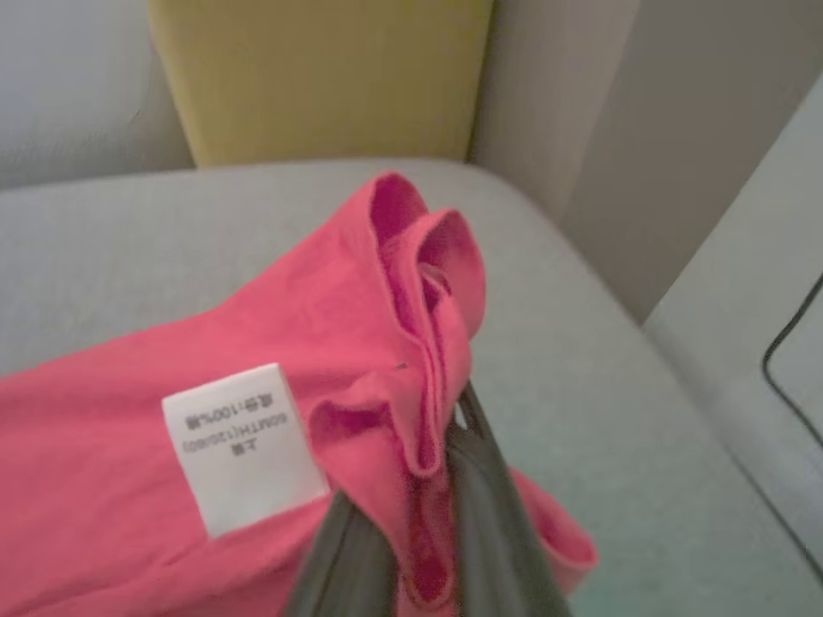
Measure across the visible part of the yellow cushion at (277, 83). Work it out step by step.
Physical size ≈ 29.8 cm
Opposite edges: (169, 83), (477, 83)
Size in pixels = 477 - 169 = 308 px
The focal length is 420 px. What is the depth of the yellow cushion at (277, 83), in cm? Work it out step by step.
Distance = focal length · physical size / size in pixels = 420 · 29.8 / 308 = 40.6 cm
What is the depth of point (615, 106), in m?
0.327
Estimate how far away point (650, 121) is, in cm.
34.4
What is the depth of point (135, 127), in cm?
44.9
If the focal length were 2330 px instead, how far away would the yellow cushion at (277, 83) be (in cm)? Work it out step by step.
Distance = focal length · physical size / size in pixels = 2330 · 29.8 / 308 = 225.4 cm
